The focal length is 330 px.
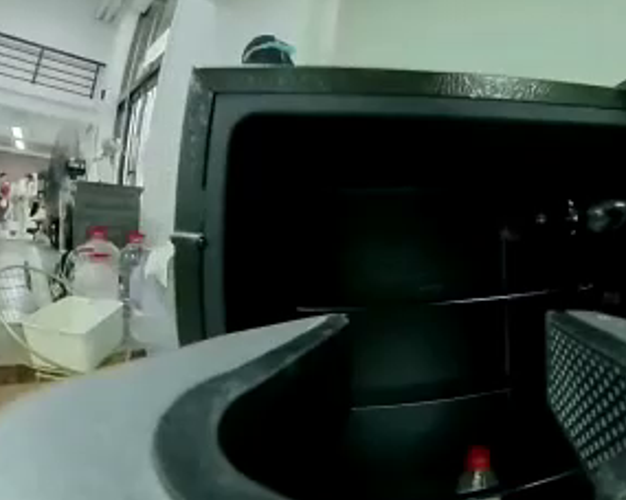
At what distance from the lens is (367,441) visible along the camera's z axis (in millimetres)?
503

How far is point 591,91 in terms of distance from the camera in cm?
16.2

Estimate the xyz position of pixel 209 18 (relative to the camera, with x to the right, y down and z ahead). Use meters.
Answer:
(-0.976, -1.773, 2.396)

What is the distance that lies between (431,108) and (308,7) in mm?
1794

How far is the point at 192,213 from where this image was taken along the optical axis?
214mm

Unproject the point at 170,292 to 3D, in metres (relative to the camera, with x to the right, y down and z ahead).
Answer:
(-0.540, 0.172, 1.346)

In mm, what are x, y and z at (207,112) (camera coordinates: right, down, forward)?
(-71, -82, 208)

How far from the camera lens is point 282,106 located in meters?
0.20

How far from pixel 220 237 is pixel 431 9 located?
1.58m

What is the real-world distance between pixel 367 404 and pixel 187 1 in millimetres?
3715

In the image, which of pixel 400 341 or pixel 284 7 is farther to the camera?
pixel 284 7

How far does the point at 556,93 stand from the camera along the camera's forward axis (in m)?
0.17

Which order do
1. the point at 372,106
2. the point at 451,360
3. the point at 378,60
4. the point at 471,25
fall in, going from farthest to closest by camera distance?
1. the point at 378,60
2. the point at 471,25
3. the point at 451,360
4. the point at 372,106

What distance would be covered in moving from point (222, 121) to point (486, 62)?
4.279ft

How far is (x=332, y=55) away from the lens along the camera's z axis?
5.396ft

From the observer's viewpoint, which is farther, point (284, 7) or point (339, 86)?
point (284, 7)

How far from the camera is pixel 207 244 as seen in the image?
0.21 metres

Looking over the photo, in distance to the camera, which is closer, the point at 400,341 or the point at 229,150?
the point at 229,150

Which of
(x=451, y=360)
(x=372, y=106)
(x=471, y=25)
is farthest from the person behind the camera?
(x=471, y=25)

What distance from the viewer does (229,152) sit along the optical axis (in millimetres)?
209

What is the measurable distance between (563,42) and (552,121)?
1183 millimetres

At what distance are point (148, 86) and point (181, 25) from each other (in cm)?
185.7

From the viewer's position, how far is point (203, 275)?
21.7cm
